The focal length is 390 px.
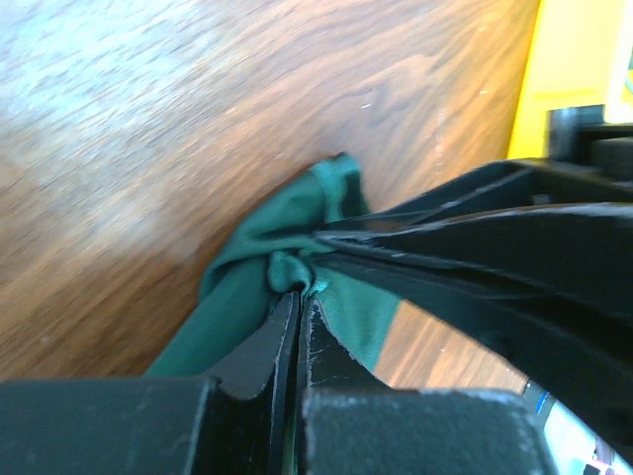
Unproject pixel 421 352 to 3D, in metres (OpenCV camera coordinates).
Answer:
(0.065, 0.074, 0.252)

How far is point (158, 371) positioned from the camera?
0.123 metres

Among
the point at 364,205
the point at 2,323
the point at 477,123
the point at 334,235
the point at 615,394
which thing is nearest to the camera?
the point at 615,394

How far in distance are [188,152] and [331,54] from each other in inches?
3.00

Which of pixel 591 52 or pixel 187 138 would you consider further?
pixel 591 52

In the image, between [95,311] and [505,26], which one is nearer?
[95,311]

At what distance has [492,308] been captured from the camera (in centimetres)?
10.2

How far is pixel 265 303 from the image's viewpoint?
146 mm

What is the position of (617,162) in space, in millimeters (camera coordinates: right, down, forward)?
(70, -18, 90)

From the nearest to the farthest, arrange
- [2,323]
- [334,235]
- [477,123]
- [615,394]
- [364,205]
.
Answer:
[615,394] → [2,323] → [334,235] → [364,205] → [477,123]

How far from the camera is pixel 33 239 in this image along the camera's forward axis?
10.0cm

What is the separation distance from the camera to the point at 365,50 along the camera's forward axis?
172 millimetres

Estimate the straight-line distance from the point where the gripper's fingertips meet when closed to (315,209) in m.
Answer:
0.039

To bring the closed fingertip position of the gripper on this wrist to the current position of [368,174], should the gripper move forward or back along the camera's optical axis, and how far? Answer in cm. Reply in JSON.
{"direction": "forward", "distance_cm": 3.9}

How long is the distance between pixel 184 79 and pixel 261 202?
49 millimetres

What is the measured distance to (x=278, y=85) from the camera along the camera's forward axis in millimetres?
144

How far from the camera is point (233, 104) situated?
0.133 metres

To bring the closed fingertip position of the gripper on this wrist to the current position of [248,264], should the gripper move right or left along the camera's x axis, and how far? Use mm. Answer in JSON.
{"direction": "left", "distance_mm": 19}

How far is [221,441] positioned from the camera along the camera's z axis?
0.134 feet

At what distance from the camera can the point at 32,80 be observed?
9.5cm

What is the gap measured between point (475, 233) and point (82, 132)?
10.9cm

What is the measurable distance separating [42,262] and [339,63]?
0.131m

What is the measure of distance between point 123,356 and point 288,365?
0.068m

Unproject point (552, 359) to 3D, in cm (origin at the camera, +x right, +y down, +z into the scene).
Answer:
(5.3, 2.7, 8.7)

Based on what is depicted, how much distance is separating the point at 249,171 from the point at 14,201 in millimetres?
70

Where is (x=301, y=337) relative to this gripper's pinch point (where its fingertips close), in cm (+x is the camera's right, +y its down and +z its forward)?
(0.2, 0.1, -4.8)
